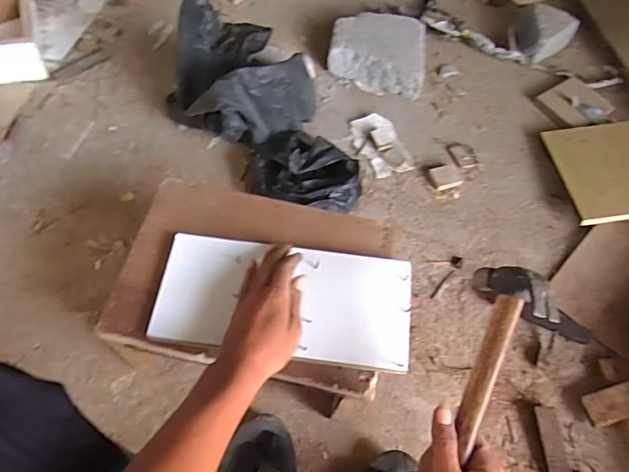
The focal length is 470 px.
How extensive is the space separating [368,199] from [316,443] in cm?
43.6

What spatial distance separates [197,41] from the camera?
82.0cm

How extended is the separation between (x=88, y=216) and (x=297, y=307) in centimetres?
52.0

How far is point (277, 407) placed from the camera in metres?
0.711

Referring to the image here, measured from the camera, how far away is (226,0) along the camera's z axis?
3.737 ft

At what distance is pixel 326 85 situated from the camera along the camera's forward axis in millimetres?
1030

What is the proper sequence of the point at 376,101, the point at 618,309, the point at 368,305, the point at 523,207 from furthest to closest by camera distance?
the point at 376,101 > the point at 523,207 > the point at 618,309 > the point at 368,305

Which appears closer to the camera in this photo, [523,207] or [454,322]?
[454,322]

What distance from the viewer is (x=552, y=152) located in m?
0.968

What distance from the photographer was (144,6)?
3.634 ft

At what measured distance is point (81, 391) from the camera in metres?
0.705

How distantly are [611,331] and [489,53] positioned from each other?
0.667m

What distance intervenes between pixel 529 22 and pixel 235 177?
76.4 centimetres

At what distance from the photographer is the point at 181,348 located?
1.740 feet

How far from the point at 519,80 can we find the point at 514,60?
0.059 m

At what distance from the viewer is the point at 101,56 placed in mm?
1028

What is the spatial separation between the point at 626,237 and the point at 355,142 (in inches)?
20.80

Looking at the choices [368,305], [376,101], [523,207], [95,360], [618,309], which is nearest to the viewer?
[368,305]

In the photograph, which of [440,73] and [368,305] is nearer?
[368,305]

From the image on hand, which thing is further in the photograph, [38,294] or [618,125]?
[618,125]

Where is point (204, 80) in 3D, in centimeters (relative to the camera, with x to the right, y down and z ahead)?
(-19.8, -27.9, 84.8)

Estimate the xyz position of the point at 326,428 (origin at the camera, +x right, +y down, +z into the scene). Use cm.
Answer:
(1.8, 28.3, 69.7)

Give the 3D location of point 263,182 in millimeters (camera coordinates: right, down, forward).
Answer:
(-91, -94, 839)
